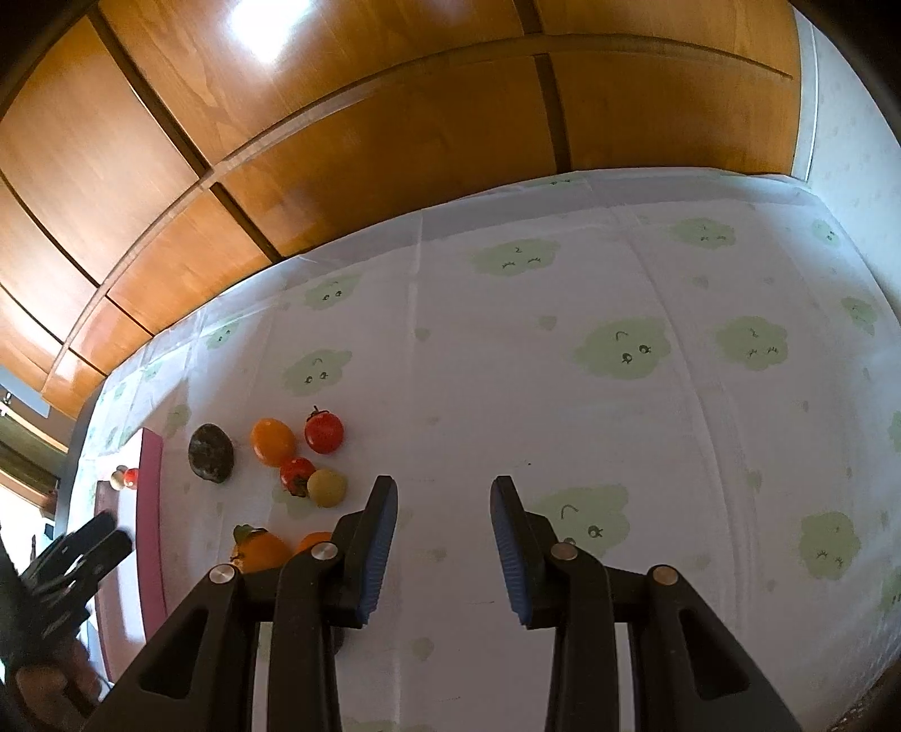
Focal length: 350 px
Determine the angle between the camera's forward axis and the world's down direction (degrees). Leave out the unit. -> 36
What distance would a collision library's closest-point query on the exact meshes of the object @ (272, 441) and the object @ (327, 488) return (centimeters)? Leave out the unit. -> 3
